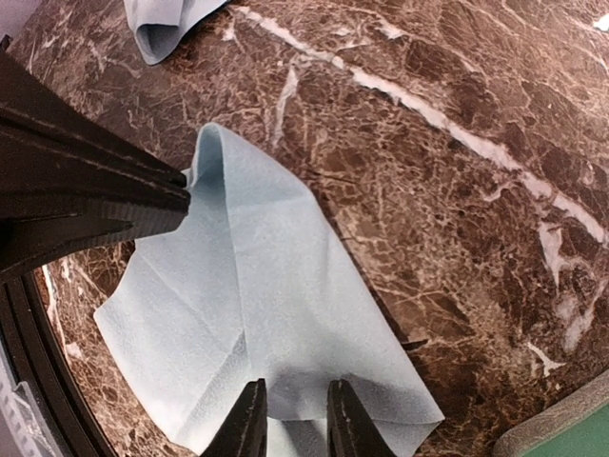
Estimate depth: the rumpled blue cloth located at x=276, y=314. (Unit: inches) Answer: Roughly 3.9 in
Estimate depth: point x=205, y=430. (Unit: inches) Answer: Roughly 4.1 in
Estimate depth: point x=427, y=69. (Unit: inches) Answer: Roughly 4.0 in
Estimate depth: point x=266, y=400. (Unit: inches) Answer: Roughly 3.9 in
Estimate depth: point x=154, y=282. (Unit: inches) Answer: Roughly 4.7 in
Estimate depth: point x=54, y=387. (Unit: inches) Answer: Roughly 5.4 in
